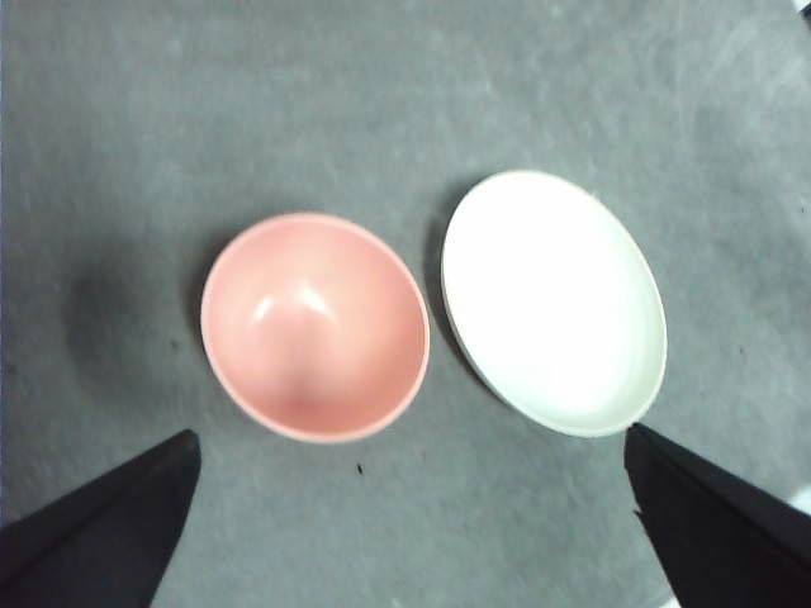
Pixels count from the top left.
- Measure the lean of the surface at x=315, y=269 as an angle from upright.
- 28°.
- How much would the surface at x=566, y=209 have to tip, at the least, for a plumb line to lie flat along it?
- 61°.
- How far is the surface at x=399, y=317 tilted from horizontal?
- 58°.
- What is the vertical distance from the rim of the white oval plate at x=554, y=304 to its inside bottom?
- 0.019 m.
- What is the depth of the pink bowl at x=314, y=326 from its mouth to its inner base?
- 0.051 m.
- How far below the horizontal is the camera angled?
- 57°.
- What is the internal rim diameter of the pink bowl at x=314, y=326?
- 0.115 m.
